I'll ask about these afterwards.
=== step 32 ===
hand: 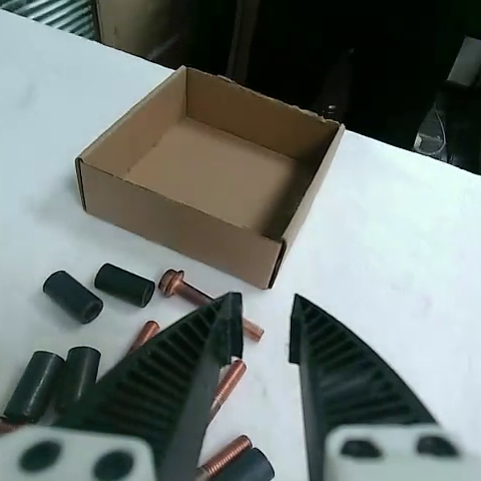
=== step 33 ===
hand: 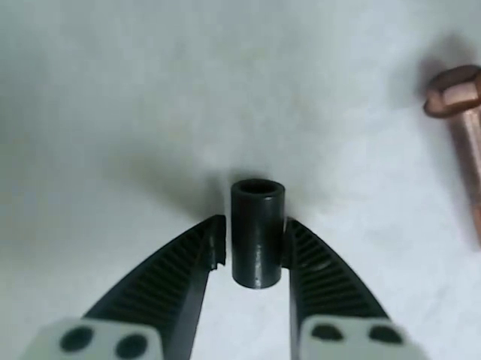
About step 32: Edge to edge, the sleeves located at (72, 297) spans 0.018 metres.
